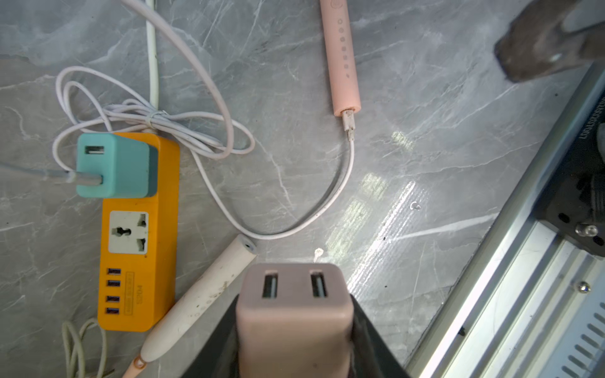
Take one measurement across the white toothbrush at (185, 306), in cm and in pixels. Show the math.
Physical size ~ 2.4 cm
Edges: (178, 300), (198, 318)
Size in the image = sqrt((198 - 178)**2 + (318 - 300)**2) = 27 px
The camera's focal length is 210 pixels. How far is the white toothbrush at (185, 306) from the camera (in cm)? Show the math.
Distance = focal length * physical size / size in the image = 210 * 2.4 / 27 = 18.7 cm
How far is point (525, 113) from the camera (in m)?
0.20
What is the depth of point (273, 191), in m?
0.21
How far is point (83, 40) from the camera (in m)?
0.22
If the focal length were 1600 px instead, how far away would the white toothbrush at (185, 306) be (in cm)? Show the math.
Distance = focal length * physical size / size in the image = 1600 * 2.4 / 27 = 142.2 cm
